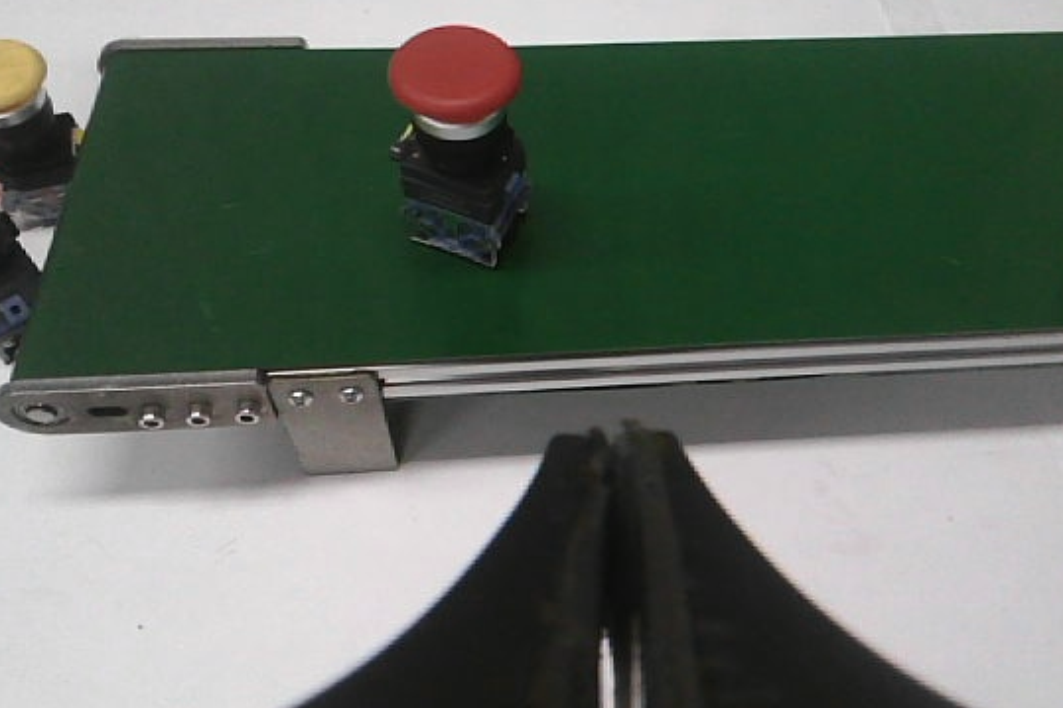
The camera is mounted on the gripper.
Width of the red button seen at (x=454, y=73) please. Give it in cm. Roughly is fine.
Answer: Something like 4 cm.
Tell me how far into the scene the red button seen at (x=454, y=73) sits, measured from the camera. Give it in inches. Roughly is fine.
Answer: Roughly 11 in.
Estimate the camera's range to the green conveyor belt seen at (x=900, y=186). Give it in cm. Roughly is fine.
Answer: It's roughly 36 cm from the lens.
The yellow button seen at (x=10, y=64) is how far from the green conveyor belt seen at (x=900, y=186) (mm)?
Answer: About 337 mm, straight-line.
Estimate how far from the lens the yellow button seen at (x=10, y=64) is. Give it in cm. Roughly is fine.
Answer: Depth: 37 cm.
